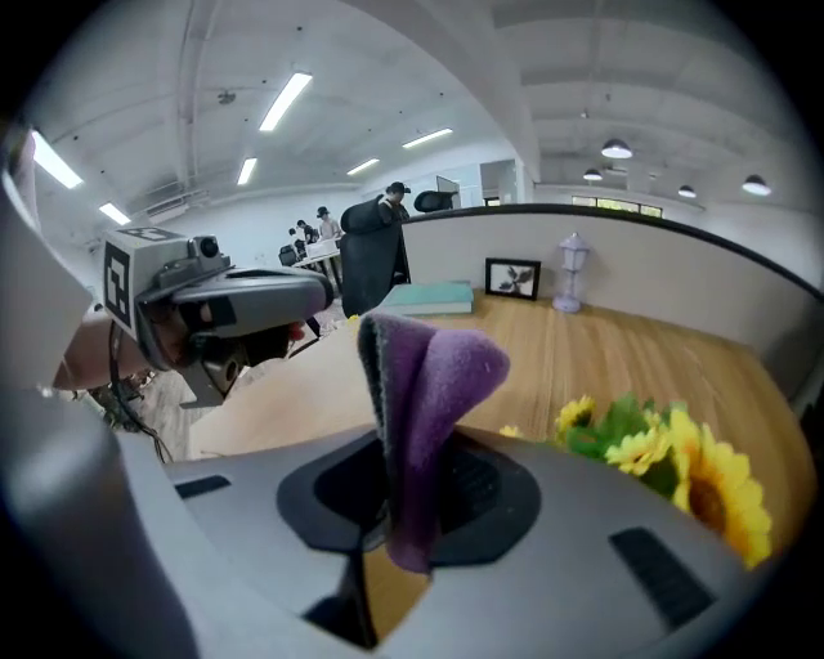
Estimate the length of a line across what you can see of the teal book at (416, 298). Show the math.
Actual size ≈ 24.3 cm
Opposite edges: (384, 300), (472, 297)
Size in pixels = √((472 - 384)² + (300 - 297)²) = 88 px
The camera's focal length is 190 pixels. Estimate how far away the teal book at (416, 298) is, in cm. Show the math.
Depth = focal length · actual size / size in pixels = 190 · 24.3 / 88 = 52.5 cm
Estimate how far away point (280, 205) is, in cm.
395.4
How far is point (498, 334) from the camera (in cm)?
38.4
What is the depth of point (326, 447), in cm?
6.8
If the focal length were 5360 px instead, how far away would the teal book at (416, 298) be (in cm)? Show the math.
Depth = focal length · actual size / size in pixels = 5360 · 24.3 / 88 = 1480.1 cm
